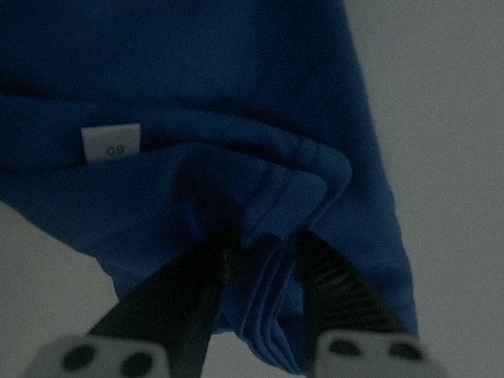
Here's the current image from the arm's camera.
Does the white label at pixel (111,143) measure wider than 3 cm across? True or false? false
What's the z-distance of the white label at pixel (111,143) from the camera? 12.7 cm
